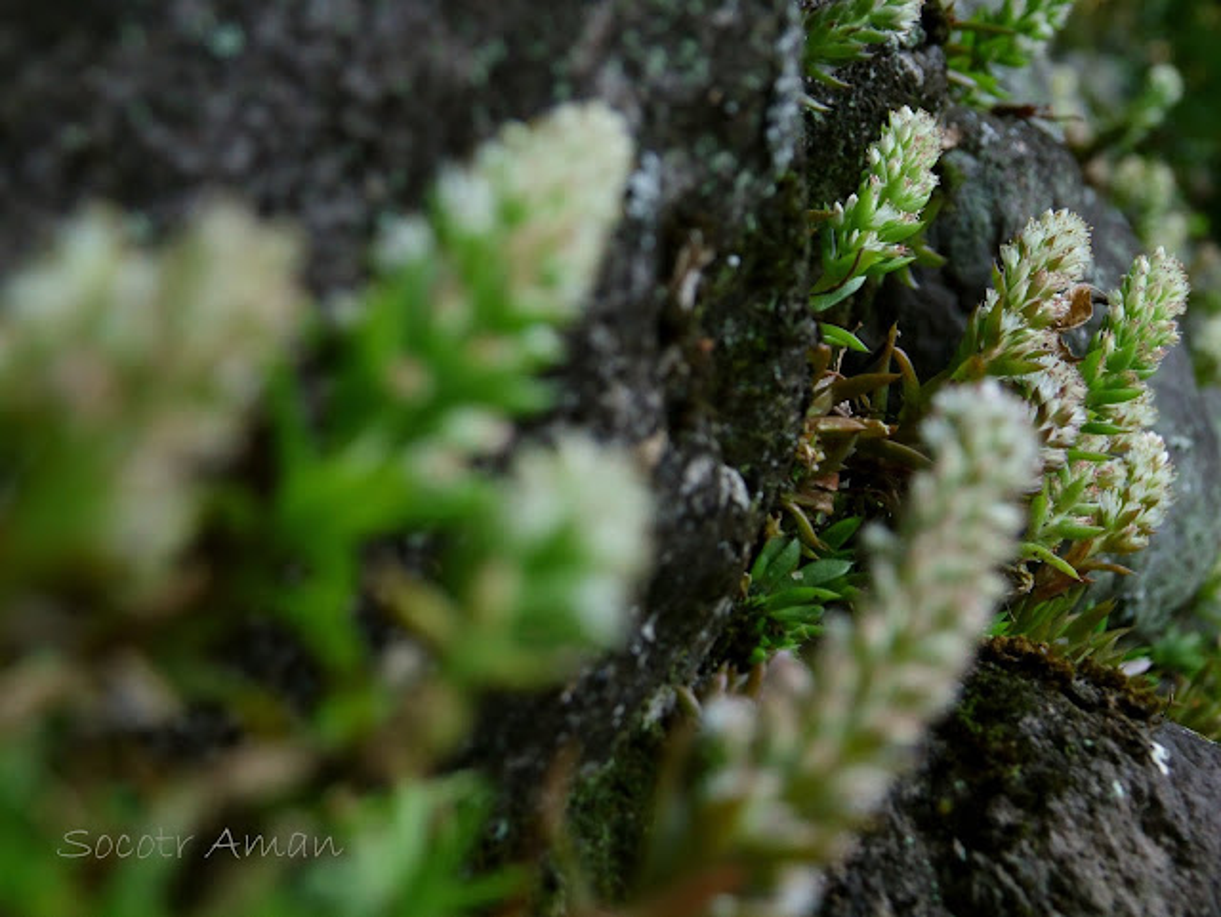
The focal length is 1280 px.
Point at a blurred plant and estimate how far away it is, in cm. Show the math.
Position in the image: (441, 368)
Edges: (296, 628), (594, 105)
Size in the image = sqrt((594 - 296)^2 + (628 - 105)^2) = 602 px
True size ≈ 7.5 cm
Distance = focal length * true size / size in the image = 1280 * 7.5 / 602 = 15.9 cm
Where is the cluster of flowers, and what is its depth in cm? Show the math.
Position in the image: (878, 652)
Edges: (729, 912), (1023, 405)
Size in the image = sqrt((1023 - 729)^2 + (912 - 405)^2) = 586 px
True size ≈ 8.4 cm
Distance = focal length * true size / size in the image = 1280 * 8.4 / 586 = 18.3 cm
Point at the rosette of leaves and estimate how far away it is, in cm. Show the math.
Position in the image: (880, 208)
Edges: (819, 311), (930, 115)
Size in the image = sqrt((930 - 819)^2 + (311 - 115)^2) = 225 px
True size ≈ 5.3 cm
Distance = focal length * true size / size in the image = 1280 * 5.3 / 225 = 30.2 cm
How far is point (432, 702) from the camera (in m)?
0.16
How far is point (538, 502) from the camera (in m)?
0.15
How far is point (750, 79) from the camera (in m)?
0.23
